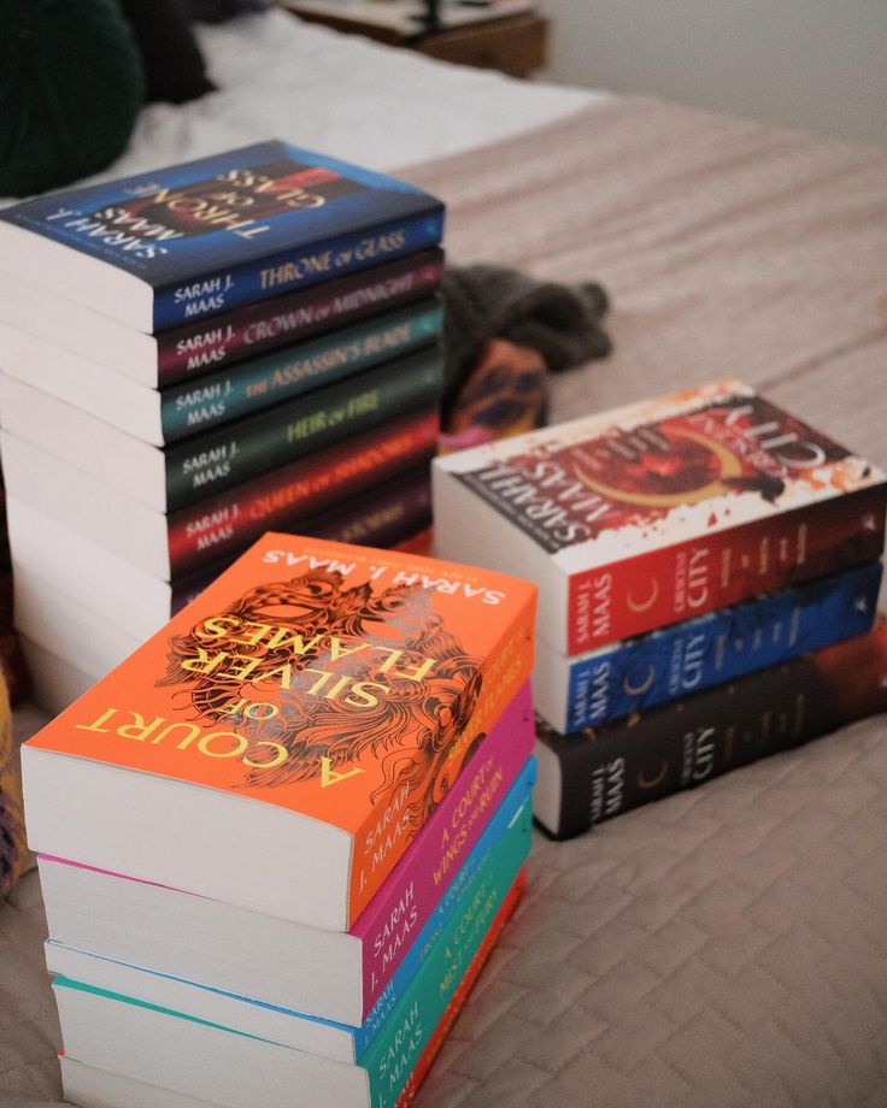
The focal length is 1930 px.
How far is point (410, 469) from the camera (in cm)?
110.9
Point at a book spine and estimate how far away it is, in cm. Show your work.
Location: (462, 750)
Edge pixels: (348, 924), (534, 601)
Size in pixels = √((534 - 348)² + (924 - 601)²) = 373 px
Physical size ≈ 15.7 cm
Depth = focal length × physical size / size in pixels = 1930 × 15.7 / 373 = 81.2 cm
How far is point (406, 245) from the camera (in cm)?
102.8
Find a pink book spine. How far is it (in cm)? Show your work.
Location: (442, 848)
Edge pixels: (363, 1014), (529, 684)
Size in pixels = √((529 - 363)² + (1014 - 684)²) = 369 px
Physical size ≈ 15.1 cm
Depth = focal length × physical size / size in pixels = 1930 × 15.1 / 369 = 79.0 cm
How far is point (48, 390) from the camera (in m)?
0.980
